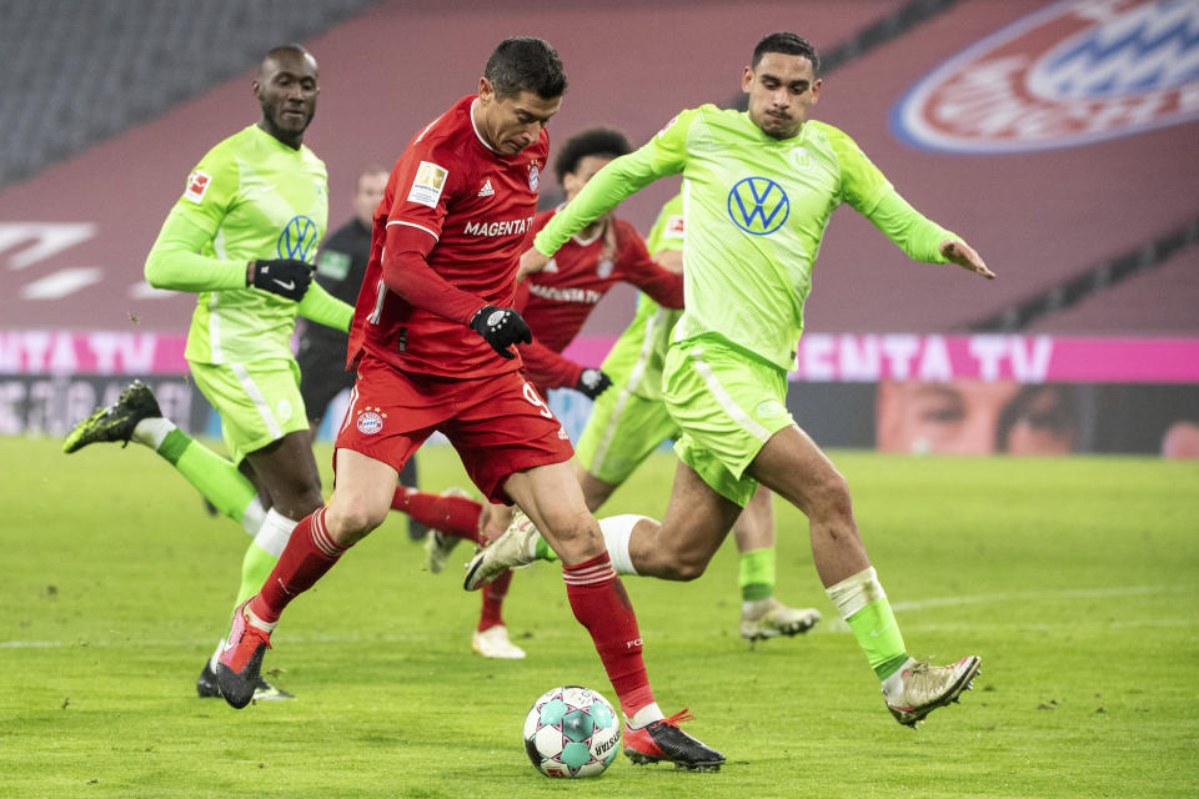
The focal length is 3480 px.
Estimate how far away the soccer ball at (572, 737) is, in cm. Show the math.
Opposite edges: (522, 733), (621, 733)
Real size ≈ 27.3 cm
Apparent size = 621 - 522 = 99 px
Depth = focal length × real size / apparent size = 3480 × 27.3 / 99 = 959.6 cm
